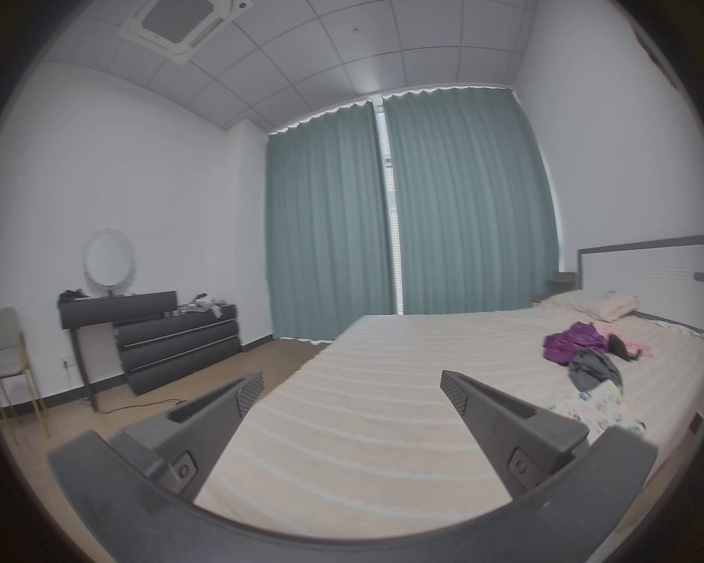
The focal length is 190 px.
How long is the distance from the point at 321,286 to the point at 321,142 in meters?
1.746

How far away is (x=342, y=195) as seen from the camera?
1.926 m

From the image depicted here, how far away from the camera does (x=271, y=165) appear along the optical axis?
7.172 ft

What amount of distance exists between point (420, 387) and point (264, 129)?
326.2cm

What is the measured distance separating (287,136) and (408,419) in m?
3.030

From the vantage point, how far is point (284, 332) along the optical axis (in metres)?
2.303

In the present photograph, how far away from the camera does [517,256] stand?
146.5 centimetres

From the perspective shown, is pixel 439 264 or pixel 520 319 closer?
pixel 520 319

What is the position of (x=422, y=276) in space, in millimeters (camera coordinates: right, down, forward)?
(684, -44, 1760)

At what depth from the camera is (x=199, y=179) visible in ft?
5.479

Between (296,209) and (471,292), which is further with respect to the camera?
(296,209)

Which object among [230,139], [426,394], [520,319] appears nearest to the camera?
[426,394]

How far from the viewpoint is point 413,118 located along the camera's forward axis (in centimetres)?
161.6

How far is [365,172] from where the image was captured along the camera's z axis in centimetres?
183.1

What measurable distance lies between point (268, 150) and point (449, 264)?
2710 mm

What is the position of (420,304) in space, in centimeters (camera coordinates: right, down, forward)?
(67.9, 22.6, 178.0)

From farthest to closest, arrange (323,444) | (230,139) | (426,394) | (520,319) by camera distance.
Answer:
(230,139)
(520,319)
(426,394)
(323,444)

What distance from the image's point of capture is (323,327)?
84.01 inches

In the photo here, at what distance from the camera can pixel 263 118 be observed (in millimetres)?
1864

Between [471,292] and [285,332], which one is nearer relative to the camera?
[471,292]

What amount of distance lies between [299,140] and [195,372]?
2833mm

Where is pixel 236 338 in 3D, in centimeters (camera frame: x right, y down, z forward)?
(-123.8, 61.2, 182.0)

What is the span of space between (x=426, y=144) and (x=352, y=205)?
102.9cm
